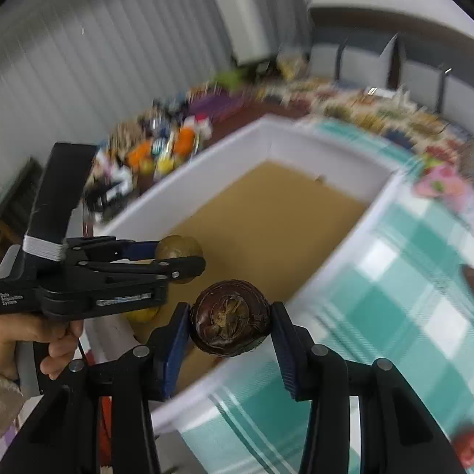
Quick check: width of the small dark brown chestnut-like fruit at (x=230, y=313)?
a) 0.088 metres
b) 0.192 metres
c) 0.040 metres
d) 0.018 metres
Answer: c)
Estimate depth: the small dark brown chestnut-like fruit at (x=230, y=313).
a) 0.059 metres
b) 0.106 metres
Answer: b)
